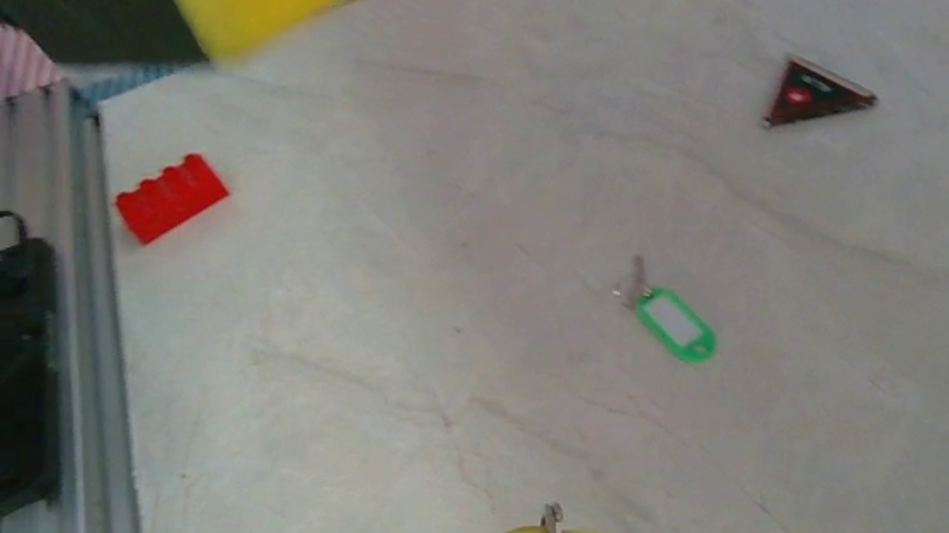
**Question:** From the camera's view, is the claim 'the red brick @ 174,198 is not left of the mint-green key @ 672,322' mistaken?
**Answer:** yes

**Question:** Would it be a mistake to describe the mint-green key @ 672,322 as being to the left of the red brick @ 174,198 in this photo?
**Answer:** yes

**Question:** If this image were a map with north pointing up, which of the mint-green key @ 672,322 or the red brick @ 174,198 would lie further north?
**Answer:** the red brick

